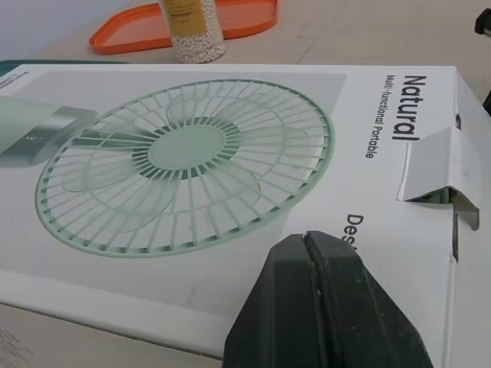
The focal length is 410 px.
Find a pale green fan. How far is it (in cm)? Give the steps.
Pixel: (184, 169)
Endpoints: (38, 209), (332, 127)
Size in pixels = √((332 - 38)² + (209 - 127)²) = 305 px
Physical size ≈ 11.3 cm
Depth = focal length × physical size / size in pixels = 410 × 11.3 / 305 = 15.2 cm
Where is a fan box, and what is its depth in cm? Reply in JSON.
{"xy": [125, 196], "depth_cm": 14.6}
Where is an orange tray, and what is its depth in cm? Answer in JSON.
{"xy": [247, 13], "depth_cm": 57.8}
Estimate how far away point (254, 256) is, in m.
0.118
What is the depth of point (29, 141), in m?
0.178
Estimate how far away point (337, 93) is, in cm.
18.3
